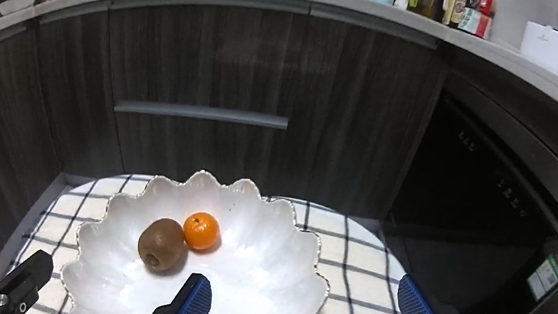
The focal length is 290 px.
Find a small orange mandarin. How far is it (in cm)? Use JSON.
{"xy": [201, 229], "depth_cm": 32.8}
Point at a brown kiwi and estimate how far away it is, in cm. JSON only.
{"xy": [162, 248], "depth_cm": 28.5}
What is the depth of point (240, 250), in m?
0.355
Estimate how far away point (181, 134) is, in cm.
82.0
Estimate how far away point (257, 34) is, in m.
0.642
